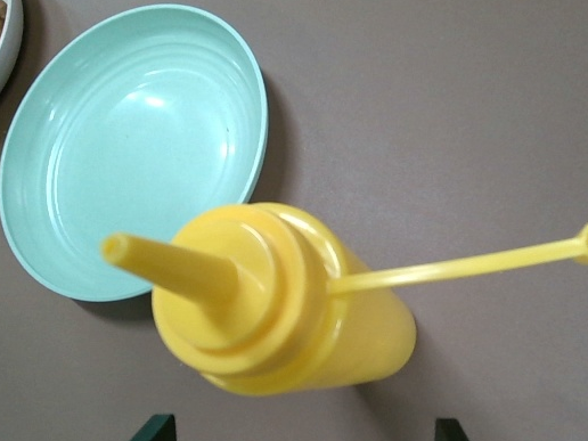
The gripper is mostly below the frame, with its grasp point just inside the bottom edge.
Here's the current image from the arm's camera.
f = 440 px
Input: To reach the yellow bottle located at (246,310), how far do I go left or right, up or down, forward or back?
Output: left 0.008 m, up 0.060 m, back 0.069 m
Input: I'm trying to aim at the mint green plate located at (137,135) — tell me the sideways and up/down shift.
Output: left 0.126 m, up 0.134 m
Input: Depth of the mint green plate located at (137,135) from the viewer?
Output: 0.301 m
